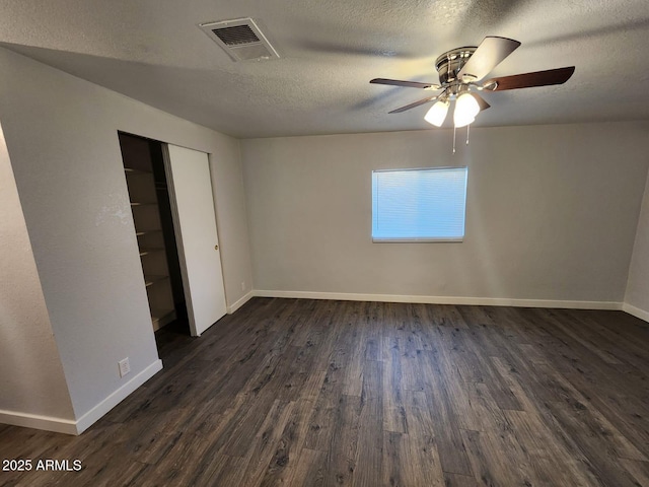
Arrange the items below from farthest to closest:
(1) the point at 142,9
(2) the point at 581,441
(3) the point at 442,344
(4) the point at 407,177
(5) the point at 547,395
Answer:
(4) the point at 407,177, (3) the point at 442,344, (5) the point at 547,395, (2) the point at 581,441, (1) the point at 142,9

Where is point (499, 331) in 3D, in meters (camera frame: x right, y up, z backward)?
(1.95, -0.98, -2.96)

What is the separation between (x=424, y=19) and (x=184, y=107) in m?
2.04

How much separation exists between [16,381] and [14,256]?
93 centimetres

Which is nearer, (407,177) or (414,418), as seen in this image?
(414,418)

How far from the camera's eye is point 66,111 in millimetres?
1702

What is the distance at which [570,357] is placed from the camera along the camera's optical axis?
2.46m

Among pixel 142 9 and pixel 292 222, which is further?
pixel 292 222

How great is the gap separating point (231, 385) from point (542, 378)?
2.58m

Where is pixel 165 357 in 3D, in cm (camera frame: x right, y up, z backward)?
(-157, -113, -264)

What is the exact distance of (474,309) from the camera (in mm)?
3523

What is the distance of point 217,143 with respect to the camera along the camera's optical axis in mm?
3311

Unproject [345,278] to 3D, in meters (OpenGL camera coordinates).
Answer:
(0.31, -0.52, -3.93)

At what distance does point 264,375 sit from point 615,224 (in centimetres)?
438

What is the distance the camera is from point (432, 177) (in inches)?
138

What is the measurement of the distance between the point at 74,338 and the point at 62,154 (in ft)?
3.88

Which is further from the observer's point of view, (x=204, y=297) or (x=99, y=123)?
(x=204, y=297)

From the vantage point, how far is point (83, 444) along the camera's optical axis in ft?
5.56

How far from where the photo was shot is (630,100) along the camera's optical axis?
2350 millimetres

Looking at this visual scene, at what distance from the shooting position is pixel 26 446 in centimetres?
169

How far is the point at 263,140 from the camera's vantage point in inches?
147

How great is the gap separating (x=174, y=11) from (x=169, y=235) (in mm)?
2836

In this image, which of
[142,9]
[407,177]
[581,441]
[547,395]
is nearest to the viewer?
[142,9]
